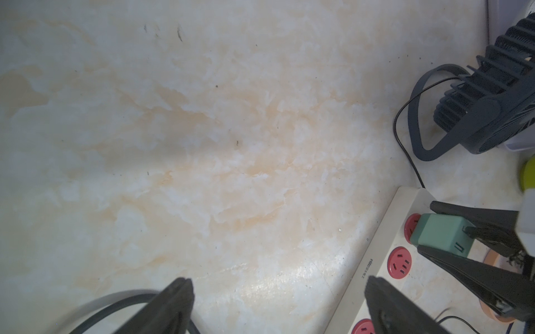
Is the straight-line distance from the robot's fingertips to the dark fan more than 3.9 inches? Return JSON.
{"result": true}
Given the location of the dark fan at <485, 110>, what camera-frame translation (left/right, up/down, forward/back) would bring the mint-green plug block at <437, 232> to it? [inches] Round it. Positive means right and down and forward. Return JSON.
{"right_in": 1, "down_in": -5, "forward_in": -1}
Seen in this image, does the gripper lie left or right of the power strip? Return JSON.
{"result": "left"}
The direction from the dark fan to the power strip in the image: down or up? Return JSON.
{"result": "down"}
